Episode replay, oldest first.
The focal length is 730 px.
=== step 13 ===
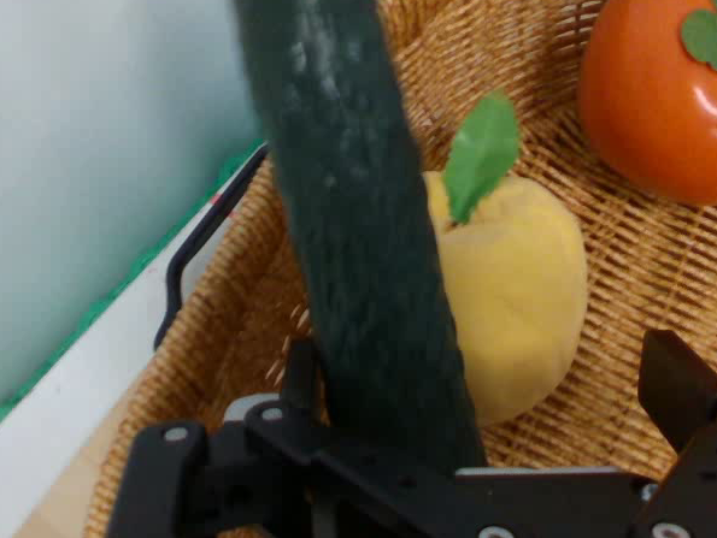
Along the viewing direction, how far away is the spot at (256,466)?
0.130 meters
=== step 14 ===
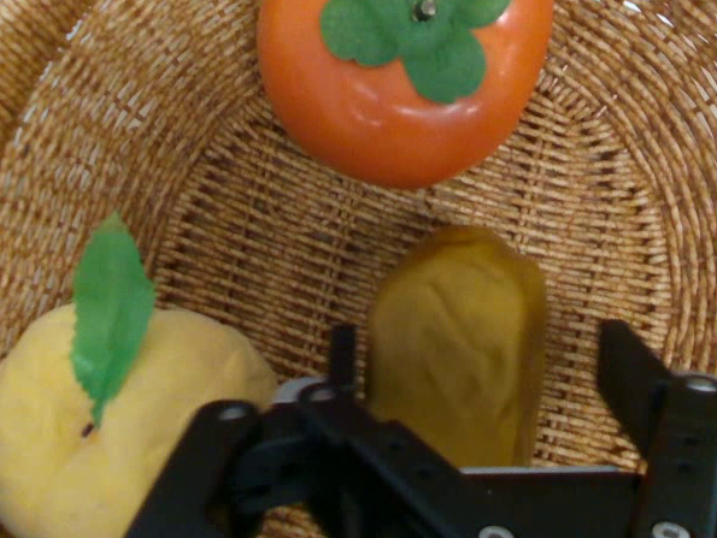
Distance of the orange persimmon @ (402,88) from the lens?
0.197 meters
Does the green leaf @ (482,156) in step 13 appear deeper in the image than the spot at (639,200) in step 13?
no
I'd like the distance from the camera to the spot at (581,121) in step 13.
0.263 meters
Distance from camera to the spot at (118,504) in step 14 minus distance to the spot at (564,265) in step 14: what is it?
-0.077 meters
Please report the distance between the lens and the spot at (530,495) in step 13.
0.113 meters
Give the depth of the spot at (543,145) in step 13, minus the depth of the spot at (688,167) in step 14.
0.052 meters
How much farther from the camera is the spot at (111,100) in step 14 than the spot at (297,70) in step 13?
0.105 meters
